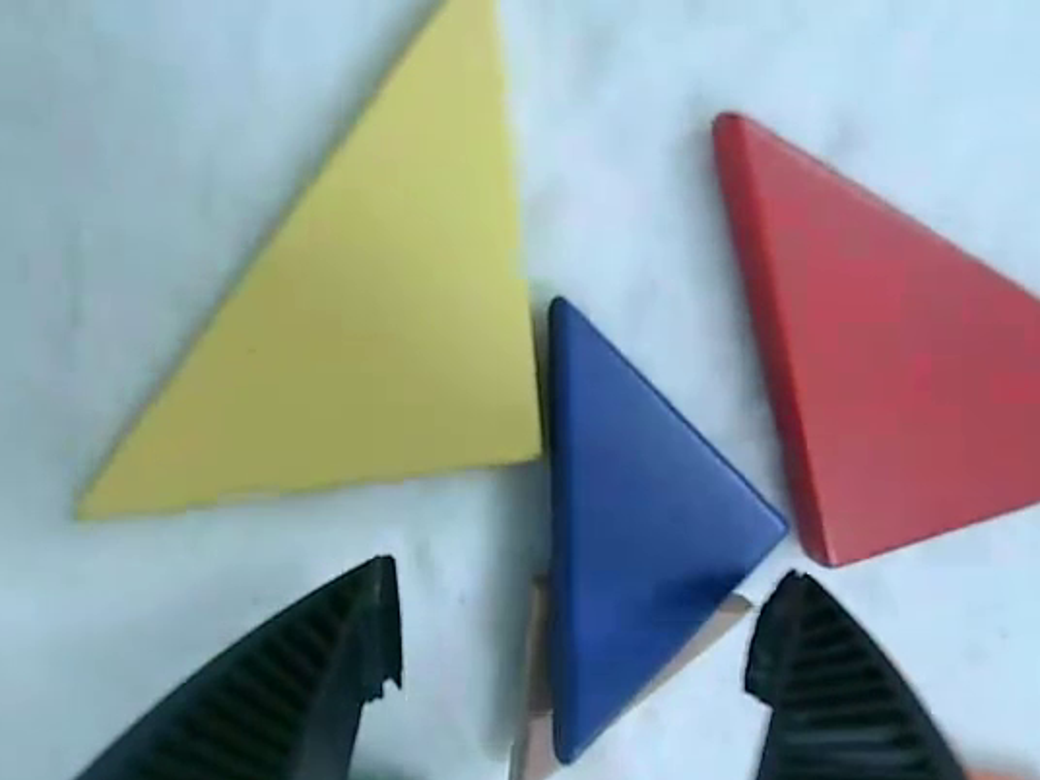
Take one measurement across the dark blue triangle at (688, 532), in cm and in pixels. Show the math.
Real span ≈ 3.4 cm
Edges: (550, 531), (787, 533)
Span in the image = √((787 - 550)² + (533 - 531)²) = 237 px
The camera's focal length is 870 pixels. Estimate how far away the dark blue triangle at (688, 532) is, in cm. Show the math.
Distance = focal length · real span / span in the image = 870 · 3.4 / 237 = 12.5 cm
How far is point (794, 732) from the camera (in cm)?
9.1
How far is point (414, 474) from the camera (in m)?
0.130
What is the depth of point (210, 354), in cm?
12.6
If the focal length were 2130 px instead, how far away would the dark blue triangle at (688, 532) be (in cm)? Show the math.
Distance = focal length · real span / span in the image = 2130 · 3.4 / 237 = 30.6 cm
